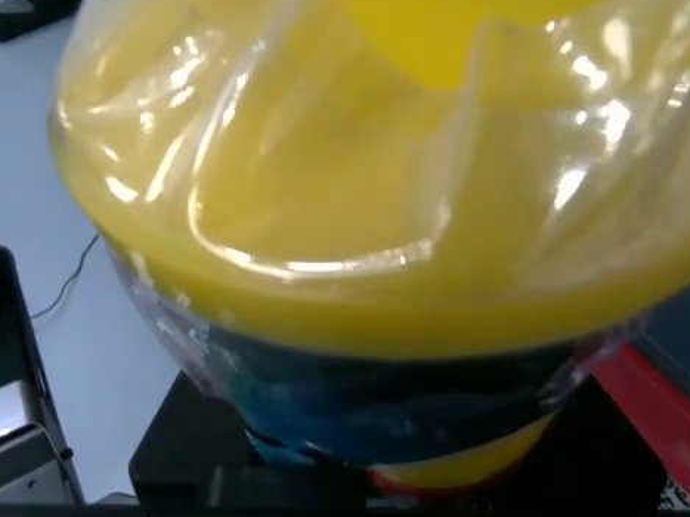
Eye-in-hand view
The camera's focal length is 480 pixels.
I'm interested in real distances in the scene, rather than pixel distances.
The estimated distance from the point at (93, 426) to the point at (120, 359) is 18 centimetres.
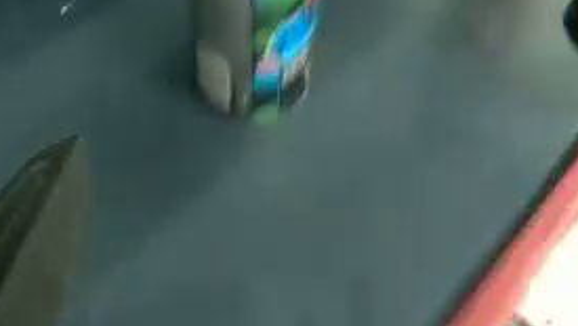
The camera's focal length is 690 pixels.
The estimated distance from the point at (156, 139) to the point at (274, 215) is 8 centimetres.
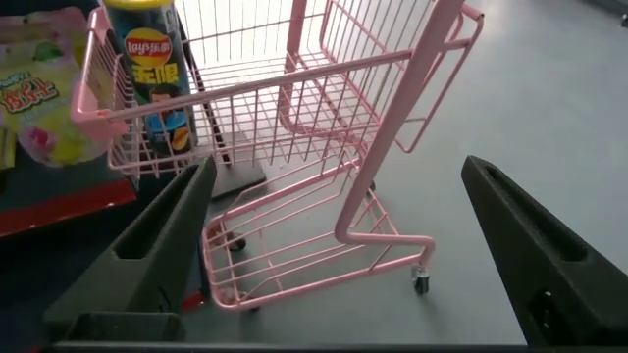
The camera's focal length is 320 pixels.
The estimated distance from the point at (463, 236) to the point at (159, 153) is 98 centimetres.
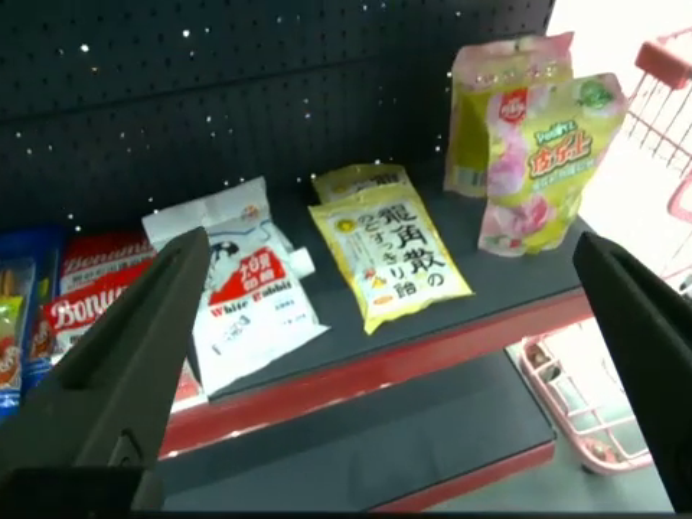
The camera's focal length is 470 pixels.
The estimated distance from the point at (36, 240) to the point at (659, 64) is 72 centimetres.
